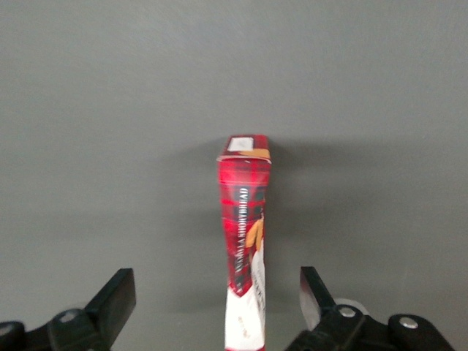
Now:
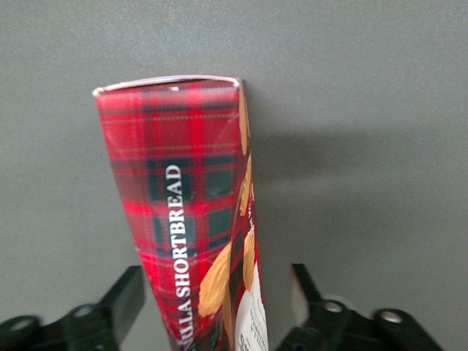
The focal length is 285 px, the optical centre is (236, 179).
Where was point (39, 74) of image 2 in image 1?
[151, 122]
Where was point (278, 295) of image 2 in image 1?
[271, 260]
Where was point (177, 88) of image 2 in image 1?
[248, 161]
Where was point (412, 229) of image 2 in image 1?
[354, 227]
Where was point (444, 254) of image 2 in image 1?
[372, 244]
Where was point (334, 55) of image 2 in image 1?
[314, 127]
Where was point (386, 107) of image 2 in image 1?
[341, 157]
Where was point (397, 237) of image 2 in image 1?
[345, 231]
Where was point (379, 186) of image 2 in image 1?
[336, 200]
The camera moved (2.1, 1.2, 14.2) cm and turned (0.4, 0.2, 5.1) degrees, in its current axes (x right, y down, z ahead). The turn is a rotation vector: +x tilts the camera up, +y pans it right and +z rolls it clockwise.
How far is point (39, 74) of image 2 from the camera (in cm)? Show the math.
Match in image 1: (151, 122)
Lens distortion: small
With the camera's turn undone = (151, 122) rotated by (-0.4, -0.2, -5.1) degrees = (145, 132)
Parallax in x = 145 - 39 = 106 px
Pixels from centre = 145 - 236 = -91 px
Depth = (focal length × move right - pixels from centre × move ahead) / parallax = (285 × 2.1 - (-91) × 14.2) / 106 = (598.5 - (-1292.2)) / 106 = 1890.7 / 106 = 17.8 cm
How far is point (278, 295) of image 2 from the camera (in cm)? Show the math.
Match in image 1: (271, 260)
Lens distortion: small
With the camera's turn undone = (271, 260) rotated by (-0.4, -0.2, -5.1) degrees = (277, 259)
Parallax in y = 259 - 295 = -36 px
Pixels from centre = 259 - 179 = 80 px
Depth = (focal length × move down - pixels from centre × move ahead) / parallax = (285 × 1.2 - 80 × 14.2) / (-36) = (342 - 1136) / (-36) = -794 / (-36) = 22.1 cm
